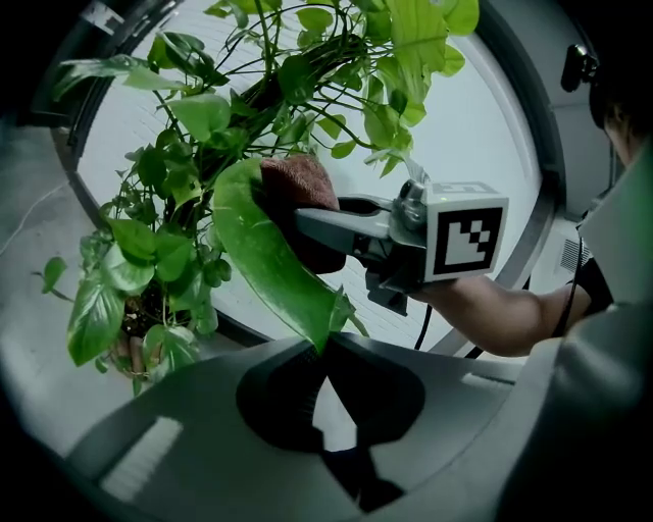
[INFO] true distance pixel 458,285 to the cloth at pixel 295,189: 19.6cm
[INFO] true distance pixel 236,335 to pixel 189,291: 76.3cm
[INFO] true distance pixel 452,201 to pixel 346,213: 8.8cm
[INFO] true distance pixel 190,257 to pixel 229,316: 78.4cm
[INFO] the cloth at pixel 295,189 camera depth: 13.0cm
[INFO] pixel 229,316 or pixel 190,257 farther away: pixel 229,316
[INFO] pixel 458,285 camera range: 13.7cm
